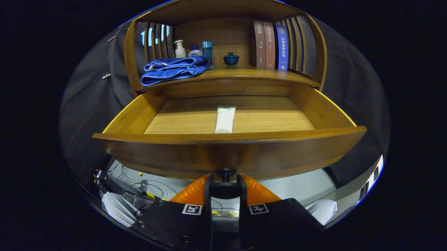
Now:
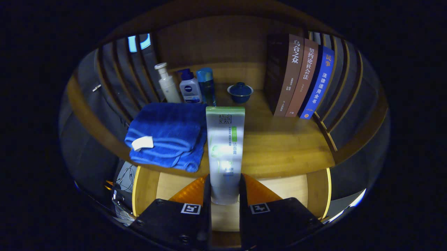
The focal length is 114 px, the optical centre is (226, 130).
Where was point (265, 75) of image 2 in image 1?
[249, 53]
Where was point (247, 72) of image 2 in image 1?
[236, 50]
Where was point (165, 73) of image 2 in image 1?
[180, 45]
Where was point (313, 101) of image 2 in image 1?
[283, 55]
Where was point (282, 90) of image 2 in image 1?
[256, 49]
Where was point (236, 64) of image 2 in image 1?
[228, 46]
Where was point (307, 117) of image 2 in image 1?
[284, 69]
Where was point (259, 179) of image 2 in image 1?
[247, 78]
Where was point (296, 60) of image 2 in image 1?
[260, 32]
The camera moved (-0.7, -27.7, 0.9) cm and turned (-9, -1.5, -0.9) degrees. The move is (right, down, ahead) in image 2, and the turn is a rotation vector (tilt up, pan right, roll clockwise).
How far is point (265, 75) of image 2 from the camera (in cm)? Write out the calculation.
Same point in image 1: (249, 53)
Lens distortion: too large to triangulate
Depth ≈ 35.4 cm
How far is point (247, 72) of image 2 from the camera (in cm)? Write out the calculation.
Same point in image 1: (236, 50)
Lens distortion: too large to triangulate
Depth ≈ 34.9 cm
